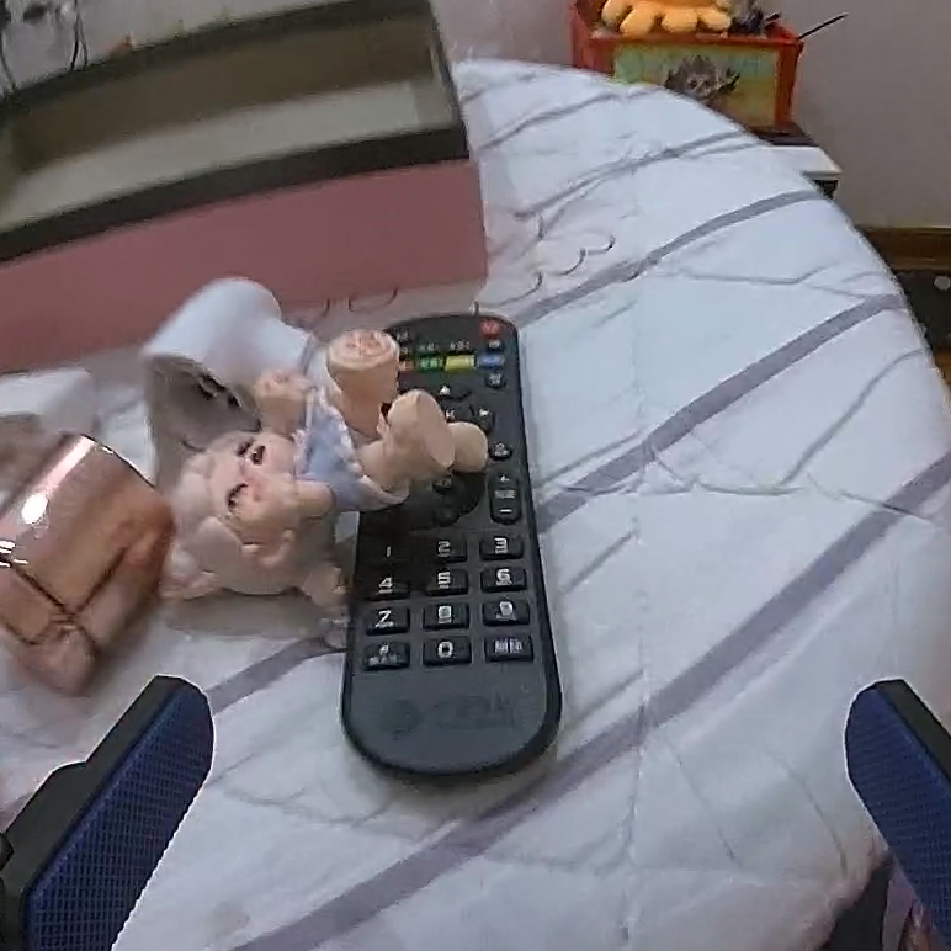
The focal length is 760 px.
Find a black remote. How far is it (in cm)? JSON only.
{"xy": [452, 670], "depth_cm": 15.3}
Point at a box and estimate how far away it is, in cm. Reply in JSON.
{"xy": [760, 64], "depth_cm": 96.6}
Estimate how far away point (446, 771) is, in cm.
14.0
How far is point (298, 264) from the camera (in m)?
0.252
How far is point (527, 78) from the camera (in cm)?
40.1
